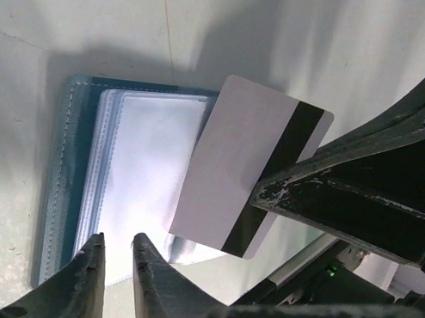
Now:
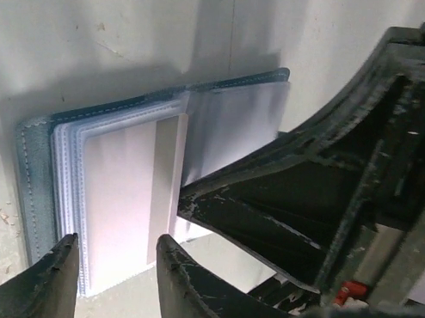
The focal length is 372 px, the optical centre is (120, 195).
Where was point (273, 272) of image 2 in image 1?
[265, 275]
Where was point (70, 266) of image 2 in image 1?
on the gripper
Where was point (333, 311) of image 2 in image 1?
on the gripper
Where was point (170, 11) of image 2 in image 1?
out of view
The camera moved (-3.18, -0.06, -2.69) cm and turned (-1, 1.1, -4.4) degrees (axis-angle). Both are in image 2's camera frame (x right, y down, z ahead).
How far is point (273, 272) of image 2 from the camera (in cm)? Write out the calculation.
In image 1: (265, 275)
Lens distortion: small
Without the rotation = (265, 275) rotated by (1, -1.1, 4.4) degrees = (250, 278)
Shift in x = 250 - 273 = -23 px
Pixels from centre = 250 - 120 = 130 px
Depth = (focal length * move right - pixels from centre * move ahead) / shift = (372 * (-3.18) - 130 * (-2.69)) / (-23) = (-1182.96 - (-349.7)) / (-23) = -833.26 / (-23) = 36.2 cm
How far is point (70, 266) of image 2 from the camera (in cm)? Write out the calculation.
In image 1: it moves with the camera, so can't triangulate
Depth: about 11.6 cm
